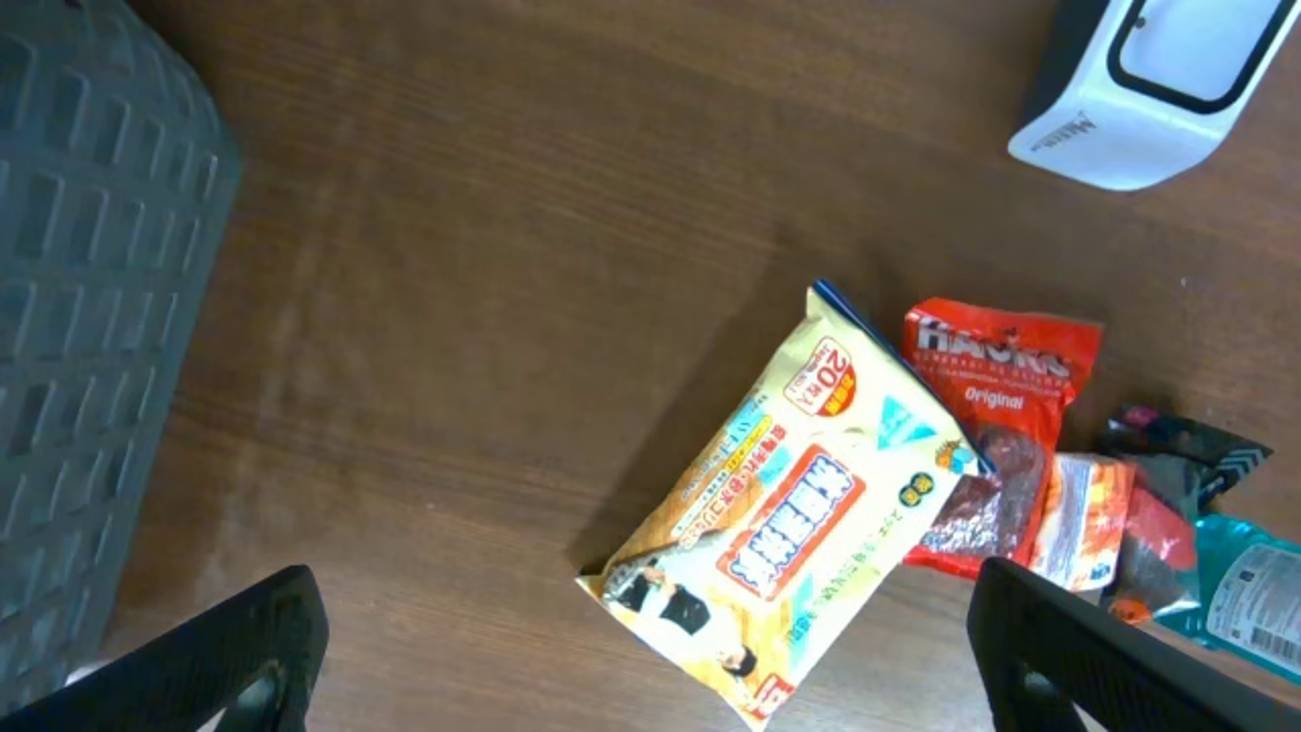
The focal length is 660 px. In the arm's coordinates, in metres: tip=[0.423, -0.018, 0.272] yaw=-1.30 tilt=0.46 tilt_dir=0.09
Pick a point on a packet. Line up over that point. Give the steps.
Packet: at (801, 505)
Spot straight below the gripper: (605, 423)
Offset right in the image ~ 0.101 m
Offset up in the image ~ -0.039 m
Image right, in the arm's axes = (cos(yaw), sin(yaw)) = (cos(-1.30), sin(-1.30)) = (0.267, -0.964)
Image up, in the arm's axes = (-sin(yaw), cos(yaw)) = (0.964, 0.267)
Move = offset right * image right + offset up * image up = 0.101 * (0.267, -0.964) + (-0.039) * (0.964, 0.267) = (-0.011, -0.108) m
Target = tip + move = (0.423, -0.018) + (-0.011, -0.108) = (0.412, -0.126) m
Distance to move = sqrt((-0.011)**2 + (-0.108)**2) = 0.109 m
Lined up before the move (within 0.02 m)? 0.109 >= 0.02, so no
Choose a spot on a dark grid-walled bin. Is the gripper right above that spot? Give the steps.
Dark grid-walled bin: at (118, 155)
Spot straight below the gripper: (605, 423)
Offset right in the image ~ -0.181 m
Offset up in the image ~ 0.108 m
Image right, in the arm's axes = (cos(yaw), sin(yaw)) = (cos(-1.30), sin(-1.30)) = (0.267, -0.964)
Image up, in the arm's axes = (-sin(yaw), cos(yaw)) = (0.964, 0.267)
Move = offset right * image right + offset up * image up = -0.181 * (0.267, -0.964) + 0.108 * (0.964, 0.267) = (0.056, 0.203) m
Target = tip + move = (0.423, -0.018) + (0.056, 0.203) = (0.479, 0.185) m
Distance to move = sqrt(0.056**2 + 0.203**2) = 0.211 m
Lined up (within 0.02 m)? 0.211 >= 0.02, so no
